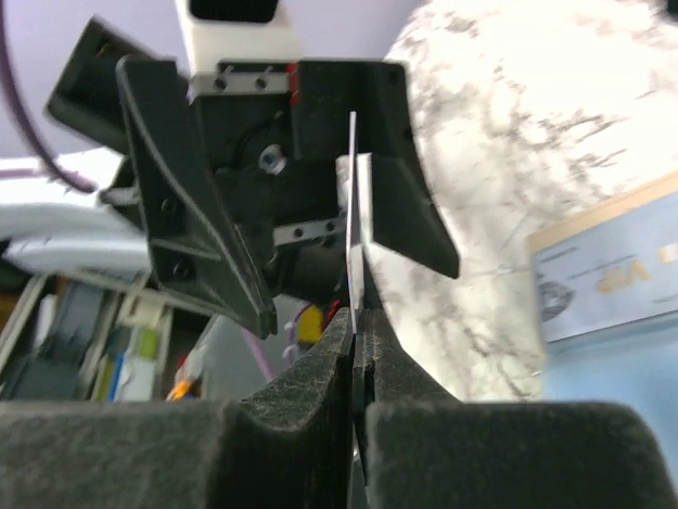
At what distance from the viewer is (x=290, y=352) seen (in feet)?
1.839

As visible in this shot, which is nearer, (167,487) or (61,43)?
(167,487)

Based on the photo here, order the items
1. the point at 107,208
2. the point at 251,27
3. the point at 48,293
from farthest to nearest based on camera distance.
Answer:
1. the point at 48,293
2. the point at 107,208
3. the point at 251,27

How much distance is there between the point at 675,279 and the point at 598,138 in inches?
4.21

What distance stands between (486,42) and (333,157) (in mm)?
249

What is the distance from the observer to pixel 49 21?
58.0cm

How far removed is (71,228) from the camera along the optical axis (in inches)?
16.26

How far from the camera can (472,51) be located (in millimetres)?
429

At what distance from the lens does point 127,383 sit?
219.0 centimetres

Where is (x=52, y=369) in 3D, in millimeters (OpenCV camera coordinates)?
(-1213, 492, 2106)

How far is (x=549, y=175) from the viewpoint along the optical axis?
29.7 cm

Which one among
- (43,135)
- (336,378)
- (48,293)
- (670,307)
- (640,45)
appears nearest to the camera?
(336,378)

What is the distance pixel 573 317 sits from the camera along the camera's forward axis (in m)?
0.241

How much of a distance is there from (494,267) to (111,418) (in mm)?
307

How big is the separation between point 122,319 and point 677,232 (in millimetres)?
2595

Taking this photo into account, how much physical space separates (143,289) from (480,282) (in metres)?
2.621

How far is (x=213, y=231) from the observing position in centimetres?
18.5

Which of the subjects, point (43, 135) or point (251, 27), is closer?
point (251, 27)

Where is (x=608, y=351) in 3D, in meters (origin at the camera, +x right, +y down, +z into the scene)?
(0.132, 0.047, 0.217)

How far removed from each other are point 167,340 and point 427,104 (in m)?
2.291

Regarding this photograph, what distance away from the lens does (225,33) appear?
22.8cm

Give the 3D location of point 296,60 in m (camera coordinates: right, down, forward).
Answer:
(-0.021, -0.098, 0.242)
